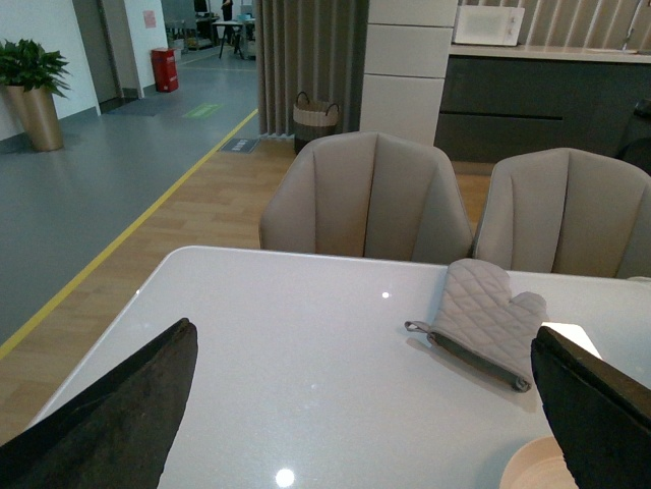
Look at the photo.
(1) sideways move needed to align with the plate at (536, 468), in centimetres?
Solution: Right 21.1 centimetres
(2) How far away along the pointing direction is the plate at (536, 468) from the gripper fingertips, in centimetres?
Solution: About 17.0 centimetres
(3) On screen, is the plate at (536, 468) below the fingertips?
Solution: Yes
